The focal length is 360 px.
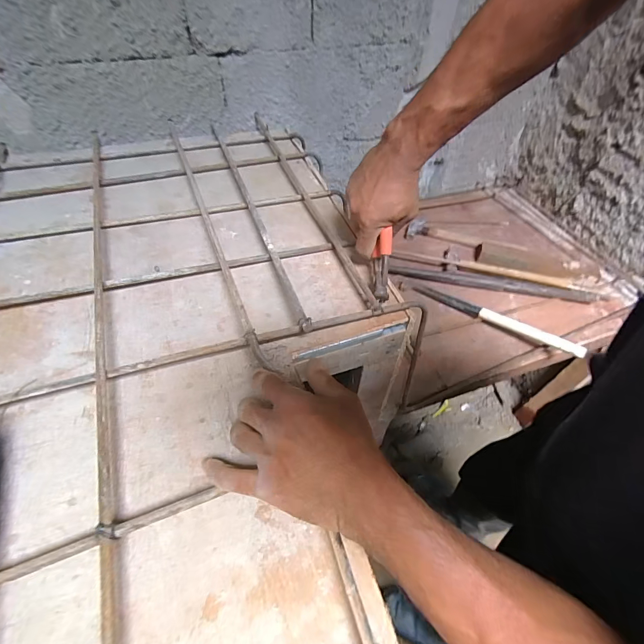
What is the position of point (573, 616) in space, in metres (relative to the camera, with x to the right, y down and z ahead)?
(0.167, 0.195, 0.239)

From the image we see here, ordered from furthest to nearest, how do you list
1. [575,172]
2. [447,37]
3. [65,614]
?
[575,172]
[447,37]
[65,614]

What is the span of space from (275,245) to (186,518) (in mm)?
376

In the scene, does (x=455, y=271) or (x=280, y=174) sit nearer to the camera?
(x=280, y=174)

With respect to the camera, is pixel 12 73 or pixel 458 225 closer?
pixel 12 73

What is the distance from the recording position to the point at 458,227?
105.1 centimetres

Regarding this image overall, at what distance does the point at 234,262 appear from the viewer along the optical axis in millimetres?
503

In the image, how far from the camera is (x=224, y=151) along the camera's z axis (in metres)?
0.71

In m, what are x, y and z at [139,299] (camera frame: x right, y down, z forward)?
(-0.240, -0.030, 0.473)

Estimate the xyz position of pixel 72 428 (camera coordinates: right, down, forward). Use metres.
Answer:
(-0.249, 0.107, 0.361)

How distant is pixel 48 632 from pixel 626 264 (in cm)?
125.1

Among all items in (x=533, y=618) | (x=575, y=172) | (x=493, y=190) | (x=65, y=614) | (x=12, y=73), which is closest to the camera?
(x=533, y=618)

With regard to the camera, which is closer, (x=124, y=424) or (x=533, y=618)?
(x=533, y=618)

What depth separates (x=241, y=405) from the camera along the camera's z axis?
32.8 cm

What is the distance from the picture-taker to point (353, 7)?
723 mm

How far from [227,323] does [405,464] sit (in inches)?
39.69

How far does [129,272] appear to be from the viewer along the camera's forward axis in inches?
19.91

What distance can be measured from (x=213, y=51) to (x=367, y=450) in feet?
2.59

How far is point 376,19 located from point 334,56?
0.11 metres

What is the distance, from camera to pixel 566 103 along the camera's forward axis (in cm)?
97.1

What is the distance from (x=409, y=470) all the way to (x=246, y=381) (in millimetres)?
1007

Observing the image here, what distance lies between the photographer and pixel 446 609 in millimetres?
241

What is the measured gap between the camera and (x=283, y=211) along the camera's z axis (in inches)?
23.91
